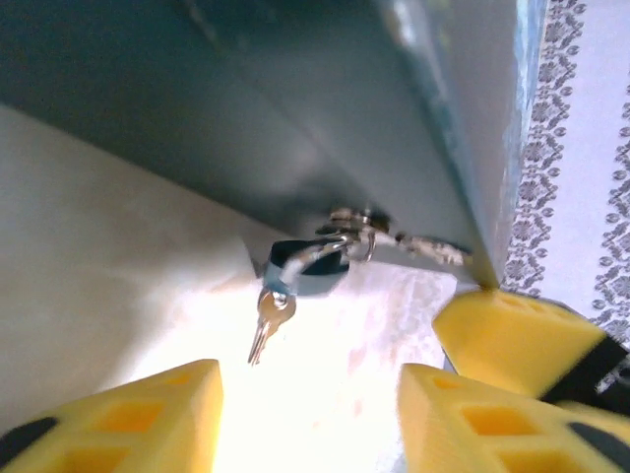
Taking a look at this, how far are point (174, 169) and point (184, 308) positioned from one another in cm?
4.3

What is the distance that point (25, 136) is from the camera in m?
0.071

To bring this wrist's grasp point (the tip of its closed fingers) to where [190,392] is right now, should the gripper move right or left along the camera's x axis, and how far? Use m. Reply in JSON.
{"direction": "left", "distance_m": 0.023}

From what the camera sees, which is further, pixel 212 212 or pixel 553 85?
pixel 553 85

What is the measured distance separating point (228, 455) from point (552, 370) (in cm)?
12.5

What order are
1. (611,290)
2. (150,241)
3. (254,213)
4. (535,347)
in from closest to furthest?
(150,241)
(254,213)
(535,347)
(611,290)

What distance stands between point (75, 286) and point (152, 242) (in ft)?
0.068

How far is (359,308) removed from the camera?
23.1 cm

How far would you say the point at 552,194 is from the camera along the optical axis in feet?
1.841

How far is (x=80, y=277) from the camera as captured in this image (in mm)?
84

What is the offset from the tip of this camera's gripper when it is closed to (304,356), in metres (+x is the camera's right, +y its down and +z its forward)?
(-0.003, 0.019, 0.084)

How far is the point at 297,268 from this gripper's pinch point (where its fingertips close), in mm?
36

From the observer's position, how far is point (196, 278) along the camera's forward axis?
4.47 inches

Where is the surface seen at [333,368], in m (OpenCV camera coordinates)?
(0.013, 0.069, 0.208)

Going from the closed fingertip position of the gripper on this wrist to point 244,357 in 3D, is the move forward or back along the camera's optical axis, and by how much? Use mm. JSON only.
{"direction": "forward", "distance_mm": 45}

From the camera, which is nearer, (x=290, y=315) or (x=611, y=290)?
(x=290, y=315)

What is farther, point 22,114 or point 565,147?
point 565,147

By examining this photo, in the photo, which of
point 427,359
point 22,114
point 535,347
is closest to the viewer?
point 22,114

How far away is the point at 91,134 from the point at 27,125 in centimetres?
1.0

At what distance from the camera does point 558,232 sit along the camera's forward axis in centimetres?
55.5

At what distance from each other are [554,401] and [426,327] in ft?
0.834

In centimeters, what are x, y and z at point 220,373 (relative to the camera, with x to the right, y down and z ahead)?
(-2.1, 3.1, 9.0)

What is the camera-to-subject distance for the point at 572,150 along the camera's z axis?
1.811ft

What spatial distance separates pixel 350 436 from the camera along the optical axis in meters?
0.247

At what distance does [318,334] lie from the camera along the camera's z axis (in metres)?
0.187

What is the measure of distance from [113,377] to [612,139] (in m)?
0.664

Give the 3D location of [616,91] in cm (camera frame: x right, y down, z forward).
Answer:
(42.8, -20.6, 53.2)
